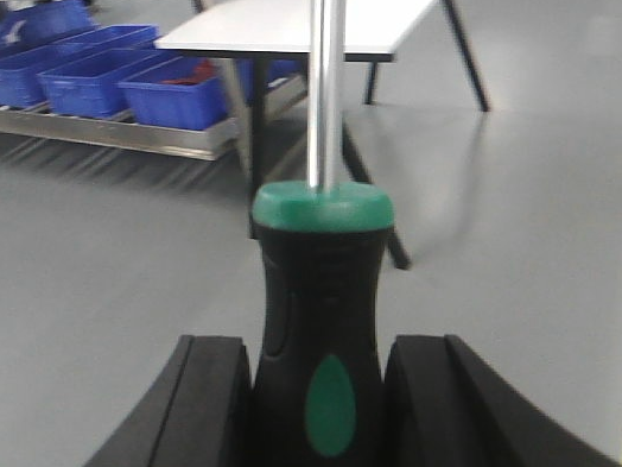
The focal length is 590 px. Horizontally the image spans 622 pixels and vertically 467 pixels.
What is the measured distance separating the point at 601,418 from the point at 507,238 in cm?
64.4

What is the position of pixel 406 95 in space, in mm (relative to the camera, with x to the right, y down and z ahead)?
(439, -636, 2687)

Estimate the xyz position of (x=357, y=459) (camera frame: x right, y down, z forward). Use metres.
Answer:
(0.008, 0.039, 0.102)

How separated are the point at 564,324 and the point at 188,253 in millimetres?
1210

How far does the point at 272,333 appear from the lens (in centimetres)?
10.8

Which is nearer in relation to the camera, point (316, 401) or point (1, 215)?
point (316, 401)

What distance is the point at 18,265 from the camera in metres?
2.172

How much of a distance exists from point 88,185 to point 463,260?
1659 millimetres

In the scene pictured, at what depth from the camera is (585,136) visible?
217.1cm

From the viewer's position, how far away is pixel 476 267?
67.87 inches

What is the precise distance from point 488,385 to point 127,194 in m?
2.487

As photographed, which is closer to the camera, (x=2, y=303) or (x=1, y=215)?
(x=2, y=303)

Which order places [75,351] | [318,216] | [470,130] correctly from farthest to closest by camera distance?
1. [470,130]
2. [75,351]
3. [318,216]

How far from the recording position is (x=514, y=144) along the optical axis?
2.211m

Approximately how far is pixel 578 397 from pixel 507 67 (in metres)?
1.842

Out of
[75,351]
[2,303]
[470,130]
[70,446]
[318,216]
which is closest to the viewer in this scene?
[318,216]

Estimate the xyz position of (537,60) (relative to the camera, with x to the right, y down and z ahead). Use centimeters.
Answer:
(106.2, -81.6, 274.5)

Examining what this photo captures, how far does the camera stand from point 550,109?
236.3 centimetres

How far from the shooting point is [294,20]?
155.0cm

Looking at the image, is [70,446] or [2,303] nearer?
[70,446]

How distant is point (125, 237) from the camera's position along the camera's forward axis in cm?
219.5

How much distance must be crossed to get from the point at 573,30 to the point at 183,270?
2.309 metres

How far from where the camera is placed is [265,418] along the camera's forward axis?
0.105 meters
